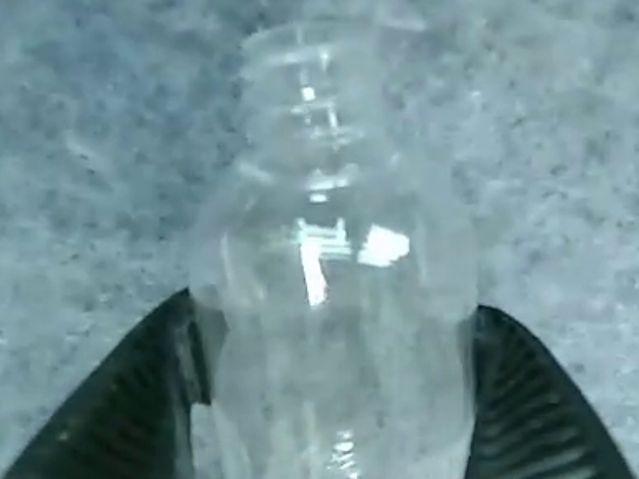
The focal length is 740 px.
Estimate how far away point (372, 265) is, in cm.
12.4
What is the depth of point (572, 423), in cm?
9.1
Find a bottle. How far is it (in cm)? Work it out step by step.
Location: (334, 268)
Edge pixels: (194, 297), (474, 297)
Span in pixels = 474 - 194 = 280 px
Actual span: about 4.9 cm
Distance from the camera = focal length * actual span / span in pixels = 740 * 4.9 / 280 = 13.0 cm
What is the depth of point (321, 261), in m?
0.12
